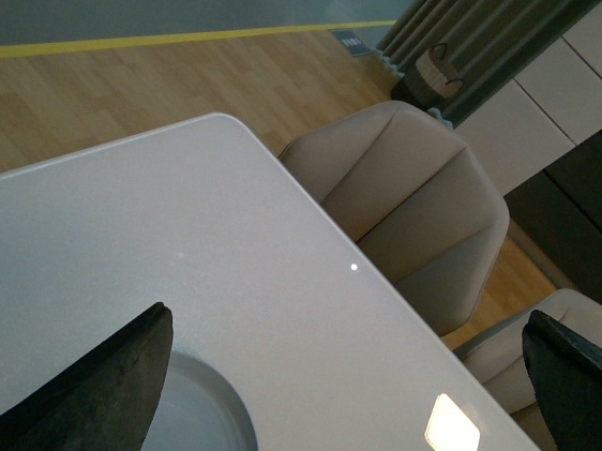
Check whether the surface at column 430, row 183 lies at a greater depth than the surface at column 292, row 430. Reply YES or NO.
YES
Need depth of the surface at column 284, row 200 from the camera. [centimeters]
71.5 cm or so.
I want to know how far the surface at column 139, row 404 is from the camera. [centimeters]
8.4 cm from the camera.
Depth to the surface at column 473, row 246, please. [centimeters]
That's 80.5 cm.
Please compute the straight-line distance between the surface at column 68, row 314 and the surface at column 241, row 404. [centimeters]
That's roughly 19.6 cm.
